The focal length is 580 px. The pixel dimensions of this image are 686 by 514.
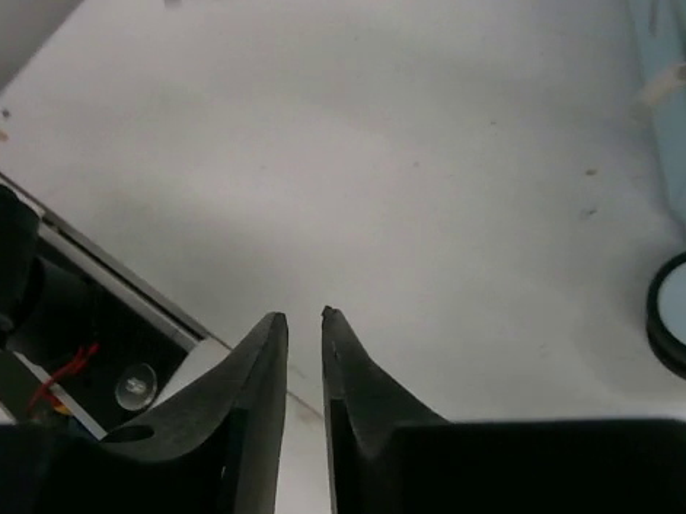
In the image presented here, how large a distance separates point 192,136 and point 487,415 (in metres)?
0.304

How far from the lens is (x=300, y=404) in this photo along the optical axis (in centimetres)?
33.9

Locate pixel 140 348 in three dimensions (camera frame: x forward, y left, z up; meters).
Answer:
(0.384, 0.137, -0.062)

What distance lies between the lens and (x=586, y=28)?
38.8cm

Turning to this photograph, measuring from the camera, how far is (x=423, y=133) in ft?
1.285

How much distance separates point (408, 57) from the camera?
423mm

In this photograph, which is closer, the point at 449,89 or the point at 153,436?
the point at 153,436

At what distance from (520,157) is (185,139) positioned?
0.842ft

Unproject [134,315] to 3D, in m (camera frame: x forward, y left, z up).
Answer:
(0.397, 0.145, -0.041)

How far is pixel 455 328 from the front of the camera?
0.331 meters

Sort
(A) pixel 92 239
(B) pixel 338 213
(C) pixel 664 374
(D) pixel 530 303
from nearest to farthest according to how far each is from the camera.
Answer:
(C) pixel 664 374 < (D) pixel 530 303 < (B) pixel 338 213 < (A) pixel 92 239

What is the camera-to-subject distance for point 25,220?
0.319m

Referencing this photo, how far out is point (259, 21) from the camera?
488mm

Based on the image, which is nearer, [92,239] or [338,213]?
[338,213]

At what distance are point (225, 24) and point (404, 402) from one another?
48.5 cm

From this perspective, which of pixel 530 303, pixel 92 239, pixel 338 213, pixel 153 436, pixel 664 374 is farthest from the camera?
pixel 92 239

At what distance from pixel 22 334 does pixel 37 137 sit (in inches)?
9.63

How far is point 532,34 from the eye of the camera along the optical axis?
39.9 centimetres

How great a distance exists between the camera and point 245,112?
1.470 feet

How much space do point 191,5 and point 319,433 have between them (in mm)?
409

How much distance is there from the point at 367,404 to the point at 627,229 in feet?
0.945

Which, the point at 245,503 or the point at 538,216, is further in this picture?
the point at 538,216

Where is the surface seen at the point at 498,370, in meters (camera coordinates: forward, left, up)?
(0.314, -0.084, -0.061)
